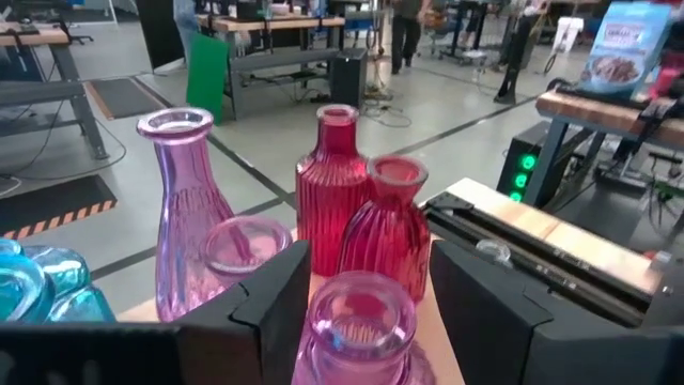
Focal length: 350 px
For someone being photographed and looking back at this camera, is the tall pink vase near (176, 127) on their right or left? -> Right.
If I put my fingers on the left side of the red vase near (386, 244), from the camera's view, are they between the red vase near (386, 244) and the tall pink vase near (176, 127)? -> Yes.
